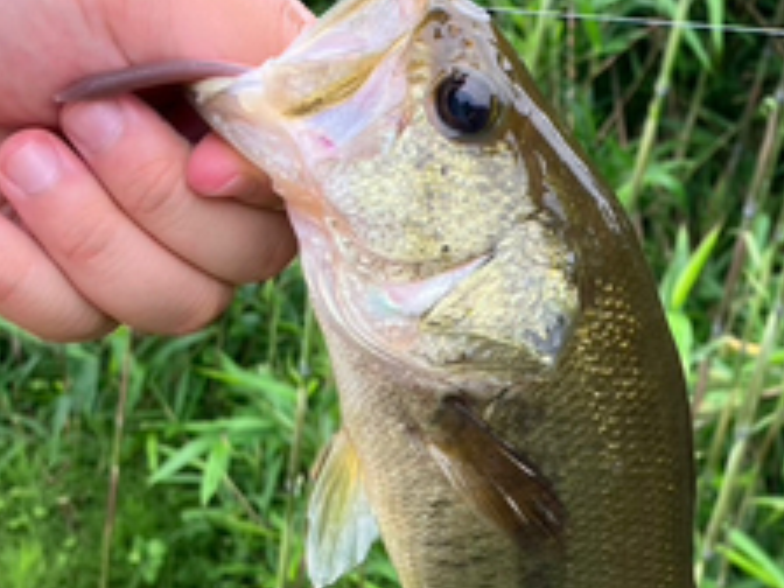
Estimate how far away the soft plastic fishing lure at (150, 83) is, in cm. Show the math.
Endpoints: (57, 94), (245, 68)
Actual size ≈ 4.0 cm
Size in the image = √((245 − 57)² + (94 − 68)²) = 190 px
Focal length ≈ 1420 px
Distance from the camera = focal length × actual size ÷ size in the image = 1420 × 4.0 ÷ 190 = 29.9 cm
